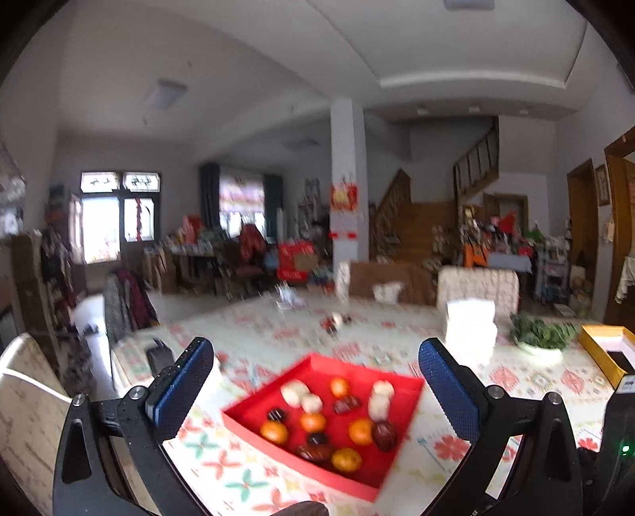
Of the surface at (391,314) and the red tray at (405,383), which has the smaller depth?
red tray at (405,383)

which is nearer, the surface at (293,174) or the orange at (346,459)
orange at (346,459)

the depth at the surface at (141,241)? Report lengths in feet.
13.4

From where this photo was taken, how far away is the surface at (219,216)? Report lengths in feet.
18.8

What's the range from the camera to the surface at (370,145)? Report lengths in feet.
16.3

